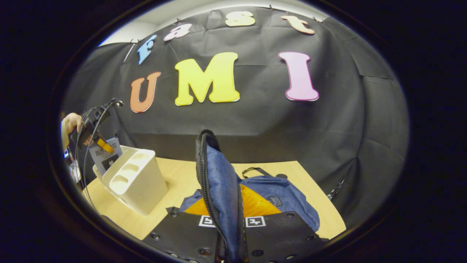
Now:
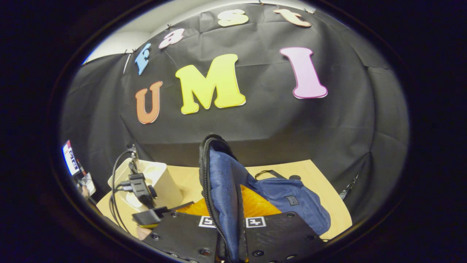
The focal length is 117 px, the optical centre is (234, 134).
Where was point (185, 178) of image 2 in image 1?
[172, 170]
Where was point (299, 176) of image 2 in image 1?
[286, 175]
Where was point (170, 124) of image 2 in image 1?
[162, 115]
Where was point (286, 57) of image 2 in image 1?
[283, 61]
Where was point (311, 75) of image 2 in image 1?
[305, 79]
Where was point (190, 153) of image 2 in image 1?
[178, 145]
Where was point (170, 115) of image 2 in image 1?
[163, 106]
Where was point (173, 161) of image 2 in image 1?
[161, 152]
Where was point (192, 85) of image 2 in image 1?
[190, 78]
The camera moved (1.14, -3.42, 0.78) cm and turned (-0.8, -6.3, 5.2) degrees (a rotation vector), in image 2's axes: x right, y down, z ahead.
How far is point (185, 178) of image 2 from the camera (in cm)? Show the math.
Same point in image 1: (172, 170)
Lens distortion: too large to triangulate
Depth by eye ≈ 55.5 cm
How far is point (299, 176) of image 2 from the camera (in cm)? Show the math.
Same point in image 1: (286, 175)
Lens distortion: too large to triangulate
Depth by eye ≈ 45.1 cm
